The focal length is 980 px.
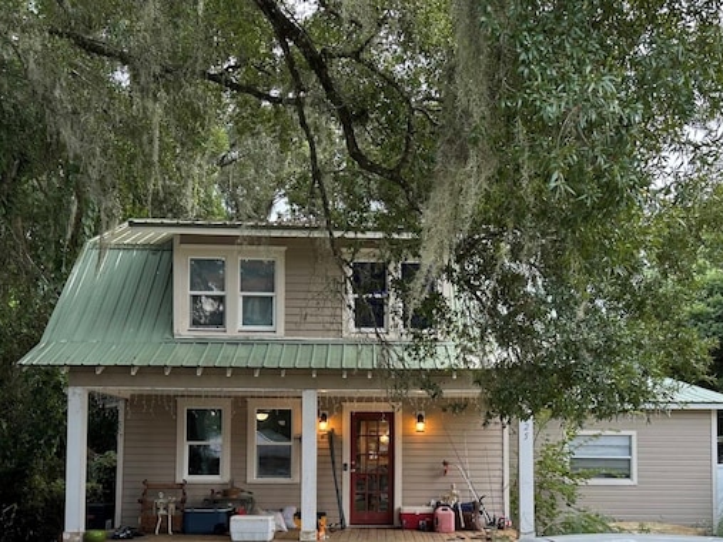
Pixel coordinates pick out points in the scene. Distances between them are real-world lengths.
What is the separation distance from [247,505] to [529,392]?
7036 millimetres

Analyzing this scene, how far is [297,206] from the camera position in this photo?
13.4 metres

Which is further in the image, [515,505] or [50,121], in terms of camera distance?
[515,505]

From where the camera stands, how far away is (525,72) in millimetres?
5613

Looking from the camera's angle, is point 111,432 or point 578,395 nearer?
point 578,395

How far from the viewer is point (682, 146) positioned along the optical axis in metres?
7.29

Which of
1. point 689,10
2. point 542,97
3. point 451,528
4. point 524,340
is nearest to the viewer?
point 542,97

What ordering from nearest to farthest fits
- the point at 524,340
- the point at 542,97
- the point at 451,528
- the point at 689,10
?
1. the point at 542,97
2. the point at 689,10
3. the point at 524,340
4. the point at 451,528

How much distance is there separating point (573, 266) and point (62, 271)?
1186 centimetres

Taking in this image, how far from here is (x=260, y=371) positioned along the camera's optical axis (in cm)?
1294

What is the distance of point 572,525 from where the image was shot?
13.4 m

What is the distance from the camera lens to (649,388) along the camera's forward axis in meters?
9.48

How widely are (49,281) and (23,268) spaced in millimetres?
821

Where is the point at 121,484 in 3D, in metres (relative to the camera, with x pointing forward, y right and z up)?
(14.71, -3.60, -3.21)

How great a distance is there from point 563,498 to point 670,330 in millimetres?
6944

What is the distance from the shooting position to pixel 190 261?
46.2ft

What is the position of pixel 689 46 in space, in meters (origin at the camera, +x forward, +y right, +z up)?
(6.13, 2.05, 1.40)

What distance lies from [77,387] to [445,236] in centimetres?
743

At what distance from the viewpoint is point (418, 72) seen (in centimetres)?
922

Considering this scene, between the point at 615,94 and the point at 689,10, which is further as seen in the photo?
the point at 689,10

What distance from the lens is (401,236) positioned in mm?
9472

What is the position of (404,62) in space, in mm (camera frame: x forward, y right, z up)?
(9386, 410, 2000)

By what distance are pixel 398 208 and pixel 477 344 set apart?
1.55 metres
